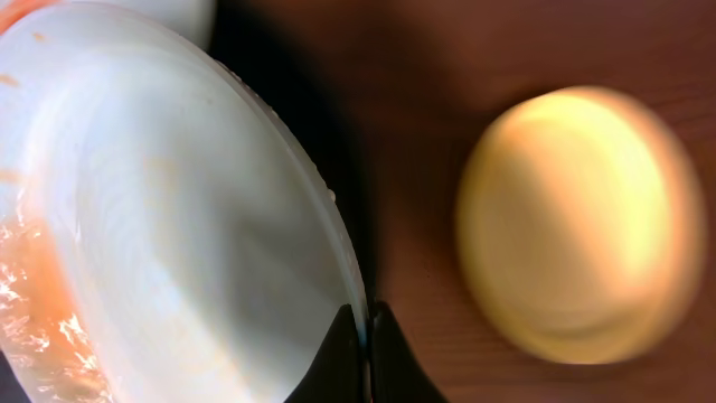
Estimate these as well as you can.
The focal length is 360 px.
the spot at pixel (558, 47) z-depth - 277 mm
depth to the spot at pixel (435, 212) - 240 mm
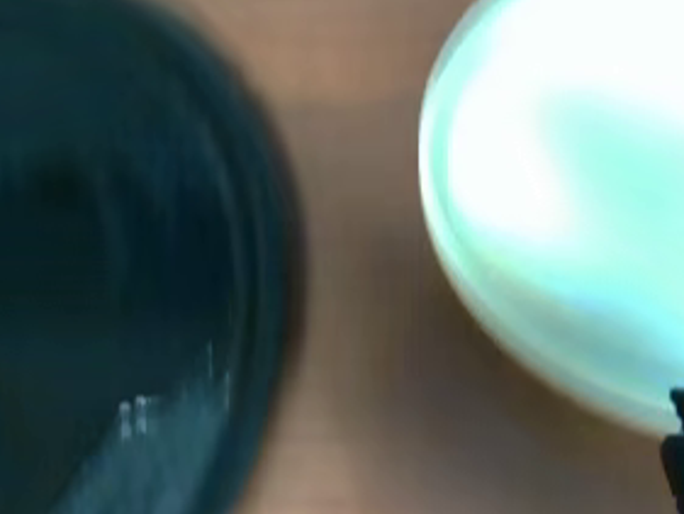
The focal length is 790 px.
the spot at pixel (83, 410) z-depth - 275 mm
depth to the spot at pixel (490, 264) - 286 mm
